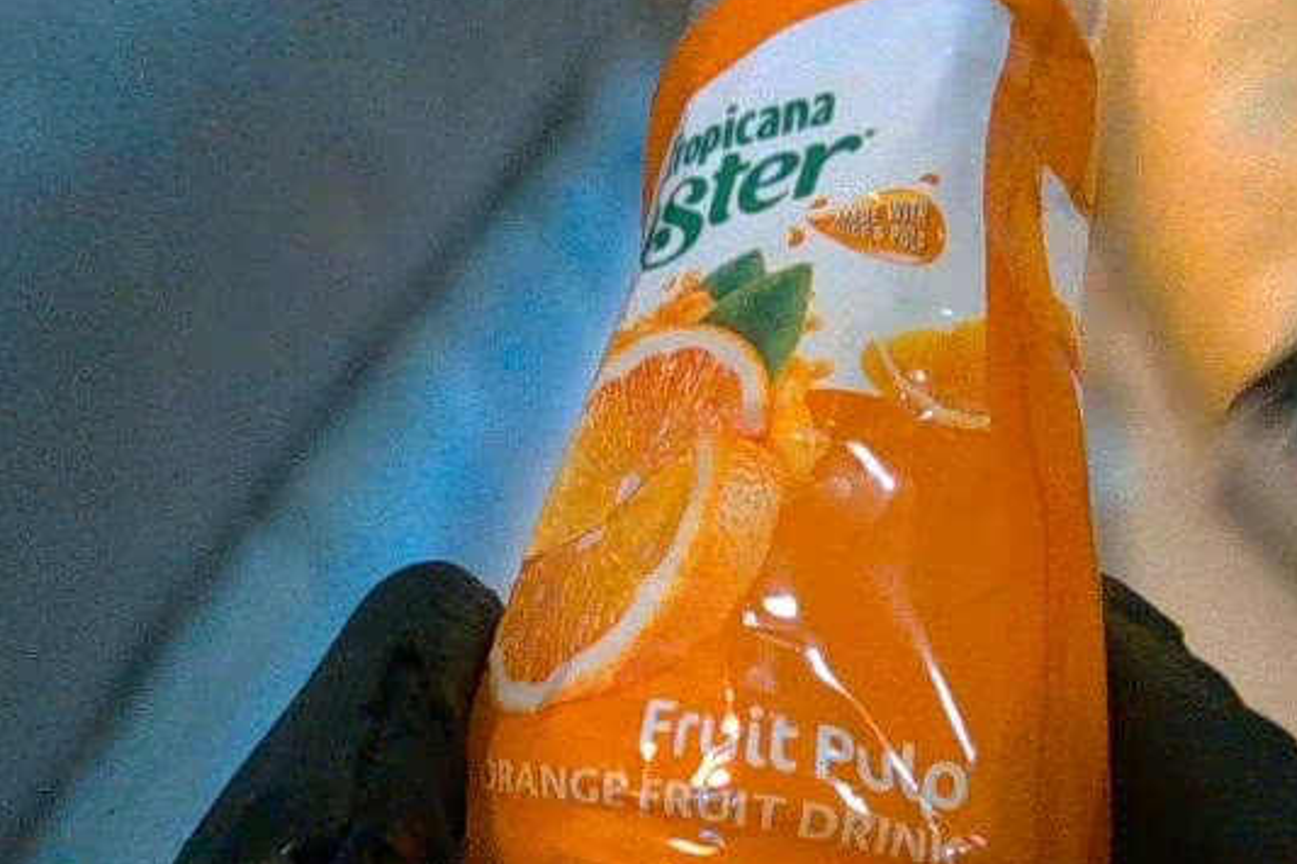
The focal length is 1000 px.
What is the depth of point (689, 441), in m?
0.077
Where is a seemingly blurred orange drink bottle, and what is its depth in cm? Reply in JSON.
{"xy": [818, 526], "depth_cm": 7.0}
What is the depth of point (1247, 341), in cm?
12.8
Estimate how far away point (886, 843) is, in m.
0.061
